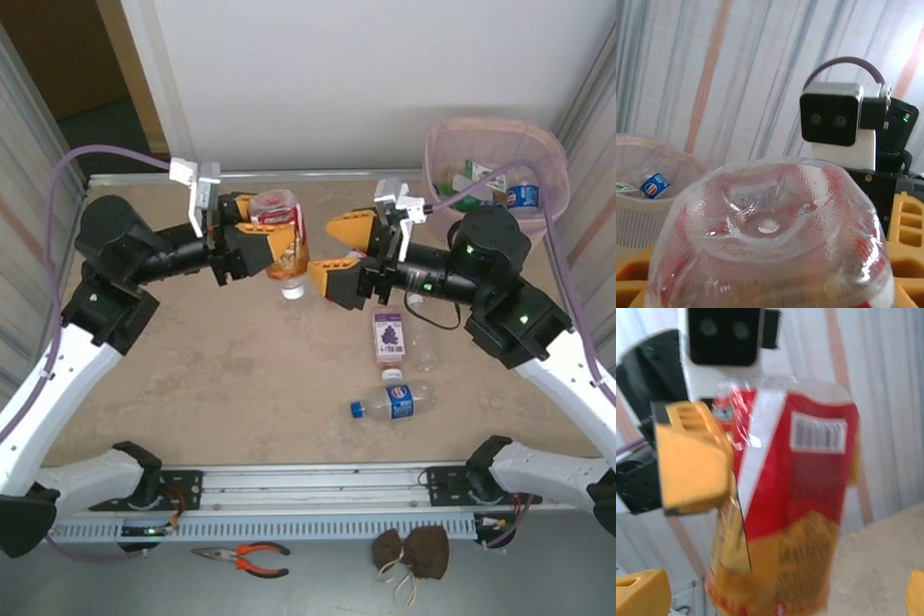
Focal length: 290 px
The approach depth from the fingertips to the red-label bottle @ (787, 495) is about 1.9 cm.
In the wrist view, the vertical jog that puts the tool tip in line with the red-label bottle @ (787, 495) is 2.2 cm up.
